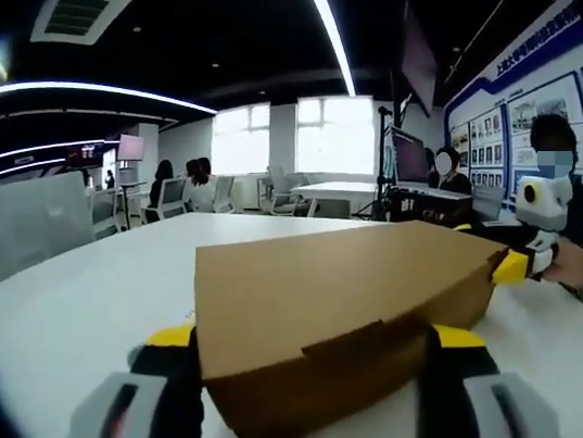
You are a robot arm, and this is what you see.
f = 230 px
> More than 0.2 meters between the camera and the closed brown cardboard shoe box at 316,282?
no
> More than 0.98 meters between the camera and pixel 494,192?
yes
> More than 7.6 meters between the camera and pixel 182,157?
no
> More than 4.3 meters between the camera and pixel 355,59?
no
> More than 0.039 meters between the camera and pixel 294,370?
yes
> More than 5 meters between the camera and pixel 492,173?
no
